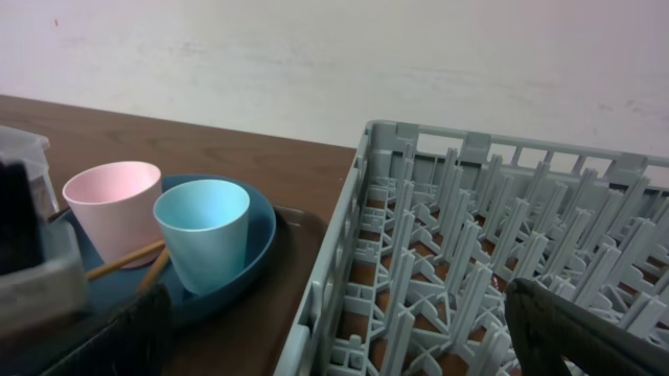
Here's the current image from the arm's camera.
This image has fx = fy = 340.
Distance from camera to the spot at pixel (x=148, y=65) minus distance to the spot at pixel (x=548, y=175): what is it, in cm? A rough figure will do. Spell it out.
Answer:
twenty-two centimetres
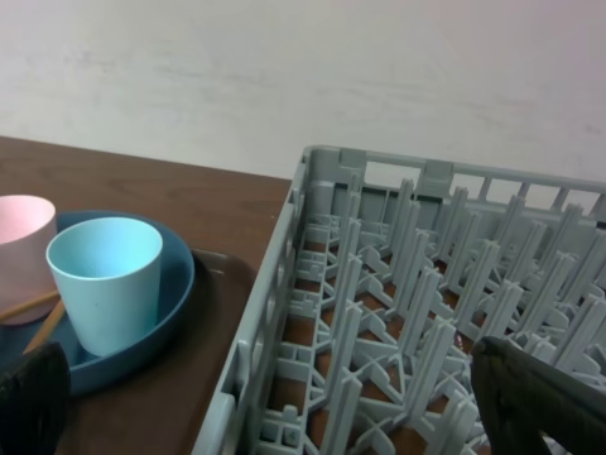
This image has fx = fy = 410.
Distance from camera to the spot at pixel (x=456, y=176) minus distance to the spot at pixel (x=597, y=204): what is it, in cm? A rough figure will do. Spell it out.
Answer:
seven centimetres
